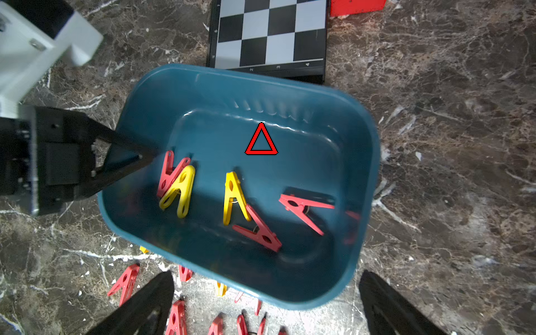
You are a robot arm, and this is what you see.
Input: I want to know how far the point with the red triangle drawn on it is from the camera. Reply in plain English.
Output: Estimated at 23.0cm.
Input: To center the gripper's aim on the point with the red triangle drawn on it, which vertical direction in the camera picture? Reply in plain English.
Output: Go up.
